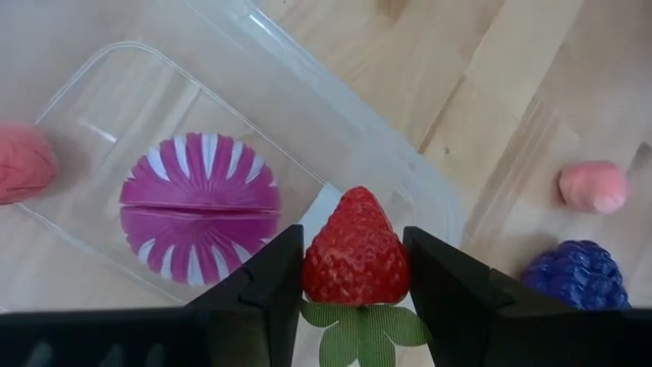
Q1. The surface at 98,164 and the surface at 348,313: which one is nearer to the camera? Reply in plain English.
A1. Between the surface at 98,164 and the surface at 348,313, the one that comes first in depth is the surface at 348,313.

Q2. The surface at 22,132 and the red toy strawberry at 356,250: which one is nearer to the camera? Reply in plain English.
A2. Between the surface at 22,132 and the red toy strawberry at 356,250, the one that comes first in depth is the red toy strawberry at 356,250.

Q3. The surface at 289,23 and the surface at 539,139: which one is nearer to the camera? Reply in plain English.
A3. Between the surface at 289,23 and the surface at 539,139, the one that comes first in depth is the surface at 289,23.

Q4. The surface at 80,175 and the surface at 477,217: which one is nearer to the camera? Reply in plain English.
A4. Between the surface at 80,175 and the surface at 477,217, the one that comes first in depth is the surface at 80,175.

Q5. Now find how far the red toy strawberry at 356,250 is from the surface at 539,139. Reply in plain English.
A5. Taking depth into account, the surface at 539,139 and the red toy strawberry at 356,250 are 0.172 m apart.

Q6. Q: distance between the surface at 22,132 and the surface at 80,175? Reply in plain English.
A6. In the real scene, the surface at 22,132 and the surface at 80,175 are separated by 0.026 m, point to point.

